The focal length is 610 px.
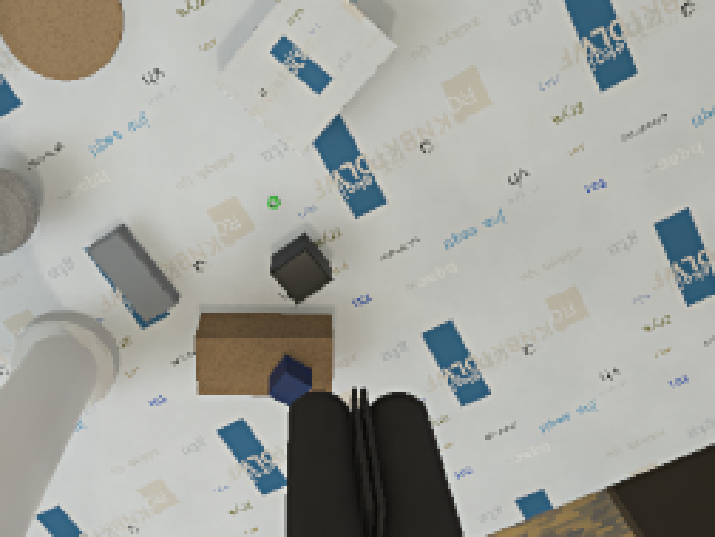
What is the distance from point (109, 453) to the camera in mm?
566

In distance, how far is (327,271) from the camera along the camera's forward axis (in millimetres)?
477

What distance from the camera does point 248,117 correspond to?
446 millimetres

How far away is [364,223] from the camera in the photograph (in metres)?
0.493

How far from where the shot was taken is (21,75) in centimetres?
41.3

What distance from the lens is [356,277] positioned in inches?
20.18

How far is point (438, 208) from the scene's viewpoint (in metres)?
0.494

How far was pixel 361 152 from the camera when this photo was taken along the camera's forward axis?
46.7cm
